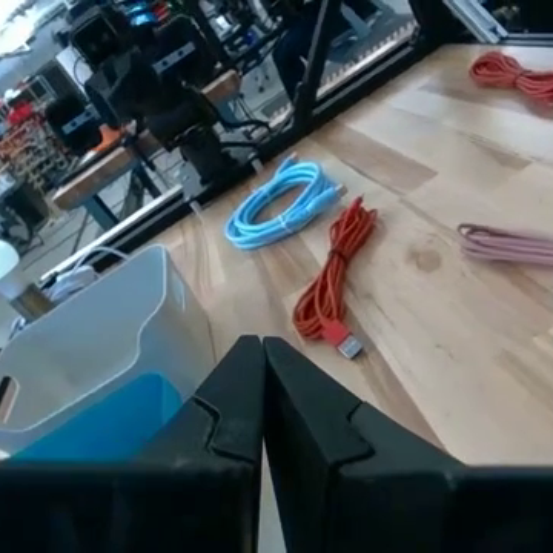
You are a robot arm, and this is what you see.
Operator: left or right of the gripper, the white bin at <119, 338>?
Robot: Left!
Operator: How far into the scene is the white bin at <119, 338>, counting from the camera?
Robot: It's 498mm away.
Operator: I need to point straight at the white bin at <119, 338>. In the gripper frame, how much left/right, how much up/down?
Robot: Move 116mm to the left and 169mm down.
